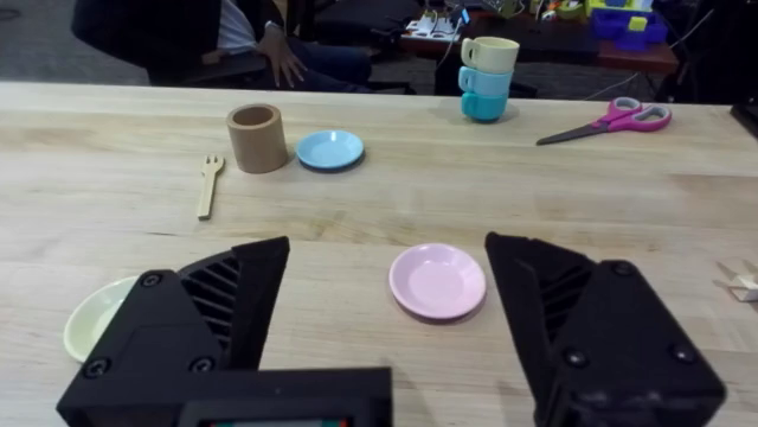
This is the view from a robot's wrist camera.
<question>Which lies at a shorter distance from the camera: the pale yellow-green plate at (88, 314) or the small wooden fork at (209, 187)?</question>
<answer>I'd say the pale yellow-green plate.</answer>
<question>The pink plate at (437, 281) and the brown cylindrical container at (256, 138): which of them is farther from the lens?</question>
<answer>I think the brown cylindrical container.</answer>
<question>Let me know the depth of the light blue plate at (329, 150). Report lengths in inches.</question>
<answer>The depth is 20.4 inches.</answer>
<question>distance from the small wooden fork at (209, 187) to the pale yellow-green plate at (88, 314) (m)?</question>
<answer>Roughly 0.173 meters in a straight line.</answer>
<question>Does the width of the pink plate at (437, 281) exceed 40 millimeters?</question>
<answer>Yep.</answer>
